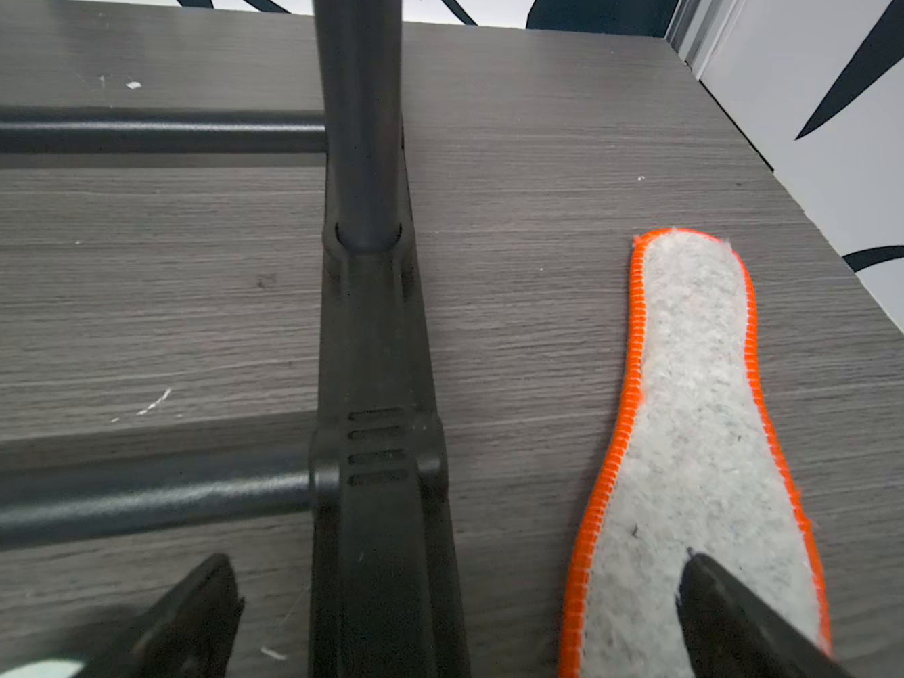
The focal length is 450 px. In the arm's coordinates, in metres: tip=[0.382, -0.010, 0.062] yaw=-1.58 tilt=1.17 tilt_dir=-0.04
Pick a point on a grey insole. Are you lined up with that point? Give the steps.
Grey insole: pixel (692, 432)
Spot straight below the gripper: (456, 618)
Error right in the image ~ 0.085 m
Error up in the image ~ 0.056 m
Image right, in the arm's axes = (cos(yaw), sin(yaw)) = (cos(-1.58), sin(-1.58)) = (-0.009, -1.000)
Image up, in the arm's axes = (-sin(yaw), cos(yaw)) = (1.000, -0.009)
Move = error right * image right + error up * image up = 0.085 * (-0.009, -1.000) + 0.056 * (1.000, -0.009) = (0.055, -0.086) m
New position = tip + move = (0.382, -0.010) + (0.055, -0.086) = (0.437, -0.096) m
Length of the move = sqrt(0.055**2 + (-0.086)**2) = 0.102 m
Lined up (within 0.02 m)? 0.102 >= 0.02, so no
